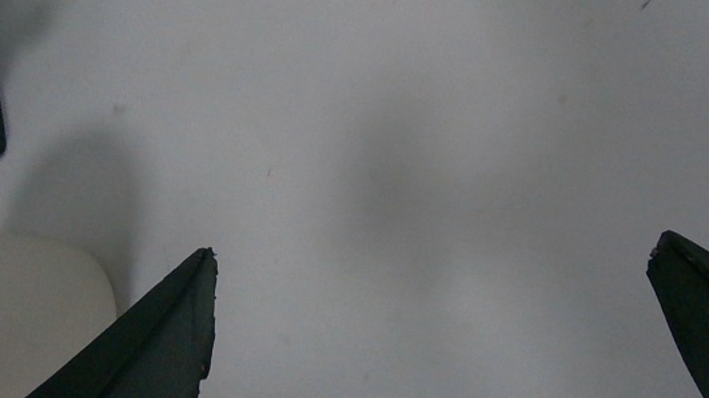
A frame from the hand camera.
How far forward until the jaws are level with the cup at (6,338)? 4.5 centimeters
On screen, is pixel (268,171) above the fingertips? yes
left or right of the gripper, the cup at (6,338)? left
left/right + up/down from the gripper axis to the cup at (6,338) left by 13.3 centimeters, then down by 8.3 centimeters
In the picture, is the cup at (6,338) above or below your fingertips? below
